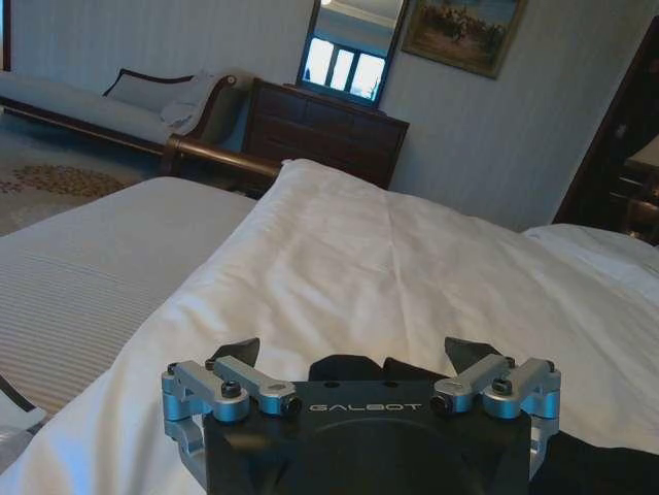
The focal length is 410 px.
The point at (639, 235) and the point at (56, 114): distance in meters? Approximately 3.7 m
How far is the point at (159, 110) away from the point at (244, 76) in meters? Approximately 0.9 m
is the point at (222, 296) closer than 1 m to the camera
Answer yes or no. Yes
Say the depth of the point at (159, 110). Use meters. Approximately 3.2 m
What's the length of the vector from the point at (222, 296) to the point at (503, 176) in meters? Approximately 3.4 m
